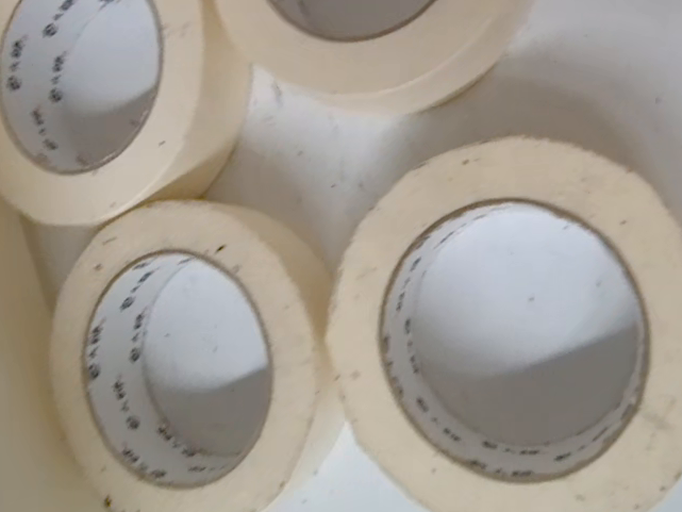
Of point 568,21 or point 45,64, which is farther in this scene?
point 45,64

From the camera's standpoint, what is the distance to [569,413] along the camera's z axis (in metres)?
0.250

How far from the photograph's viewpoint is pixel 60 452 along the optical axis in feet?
0.912

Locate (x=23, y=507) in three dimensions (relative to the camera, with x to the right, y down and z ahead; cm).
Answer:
(-11.0, 8.1, 24.6)

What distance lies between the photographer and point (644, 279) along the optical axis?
0.684 ft

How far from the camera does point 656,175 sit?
24.1 cm

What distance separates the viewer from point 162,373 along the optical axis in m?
0.303

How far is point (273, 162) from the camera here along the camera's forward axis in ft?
0.935

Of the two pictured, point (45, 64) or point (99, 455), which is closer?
point (99, 455)

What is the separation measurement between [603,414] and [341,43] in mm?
146

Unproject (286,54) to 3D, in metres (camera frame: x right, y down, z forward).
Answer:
(-0.019, -0.065, 0.245)

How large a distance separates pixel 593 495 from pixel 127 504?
0.163 meters

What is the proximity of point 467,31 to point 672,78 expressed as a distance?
73 millimetres

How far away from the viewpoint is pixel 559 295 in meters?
0.251

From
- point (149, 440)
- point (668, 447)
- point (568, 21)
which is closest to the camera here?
point (668, 447)

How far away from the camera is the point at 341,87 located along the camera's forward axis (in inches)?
9.38

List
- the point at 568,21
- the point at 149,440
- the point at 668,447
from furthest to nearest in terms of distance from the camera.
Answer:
1. the point at 149,440
2. the point at 568,21
3. the point at 668,447

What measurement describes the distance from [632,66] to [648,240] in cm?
6.7

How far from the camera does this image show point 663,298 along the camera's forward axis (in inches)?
8.15

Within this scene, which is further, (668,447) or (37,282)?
(37,282)

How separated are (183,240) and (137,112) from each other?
2.88 inches

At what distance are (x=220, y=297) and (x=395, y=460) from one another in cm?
10.1

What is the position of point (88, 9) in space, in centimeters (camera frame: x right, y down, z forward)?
(-11.1, -10.2, 30.7)
